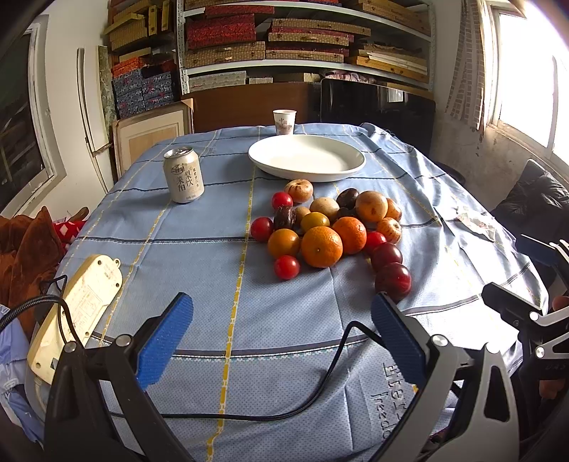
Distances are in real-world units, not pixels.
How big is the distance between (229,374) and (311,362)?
0.067 metres

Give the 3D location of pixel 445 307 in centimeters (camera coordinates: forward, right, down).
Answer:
(18.5, 18.5, 8.2)

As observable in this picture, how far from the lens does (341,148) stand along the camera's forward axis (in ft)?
1.675

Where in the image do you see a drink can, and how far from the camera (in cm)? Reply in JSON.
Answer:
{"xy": [183, 175], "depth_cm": 32.7}

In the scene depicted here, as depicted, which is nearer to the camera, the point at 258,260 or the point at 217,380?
the point at 217,380

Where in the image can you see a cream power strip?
(76, 309)

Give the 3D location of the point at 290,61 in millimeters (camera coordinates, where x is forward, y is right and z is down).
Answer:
(1107, 57, -1137)

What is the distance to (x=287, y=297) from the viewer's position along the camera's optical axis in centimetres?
21.4

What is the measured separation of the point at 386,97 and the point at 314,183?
135.0cm

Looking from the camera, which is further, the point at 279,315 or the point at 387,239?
the point at 387,239

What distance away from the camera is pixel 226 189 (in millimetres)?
393

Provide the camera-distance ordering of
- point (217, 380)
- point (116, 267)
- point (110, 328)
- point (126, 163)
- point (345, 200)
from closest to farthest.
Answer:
1. point (217, 380)
2. point (110, 328)
3. point (116, 267)
4. point (345, 200)
5. point (126, 163)

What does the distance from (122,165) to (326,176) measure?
1.570 meters

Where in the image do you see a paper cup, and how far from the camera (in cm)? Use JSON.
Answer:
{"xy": [283, 122], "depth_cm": 60.9}

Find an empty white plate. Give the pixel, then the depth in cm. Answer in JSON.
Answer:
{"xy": [307, 157], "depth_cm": 49.6}

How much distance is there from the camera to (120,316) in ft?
0.621

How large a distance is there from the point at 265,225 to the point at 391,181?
32.1 centimetres

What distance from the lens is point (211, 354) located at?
0.526 feet

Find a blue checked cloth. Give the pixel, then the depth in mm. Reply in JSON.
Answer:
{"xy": [213, 249], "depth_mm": 276}

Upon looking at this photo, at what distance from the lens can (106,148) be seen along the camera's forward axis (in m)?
1.128

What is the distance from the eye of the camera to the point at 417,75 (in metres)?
1.108

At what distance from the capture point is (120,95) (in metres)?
1.064
